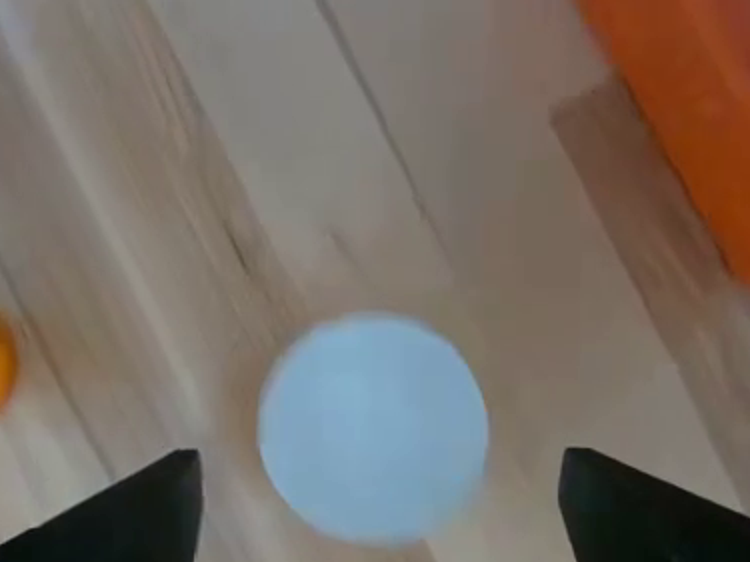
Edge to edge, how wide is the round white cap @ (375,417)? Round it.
4 cm
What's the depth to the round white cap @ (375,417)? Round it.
13 cm
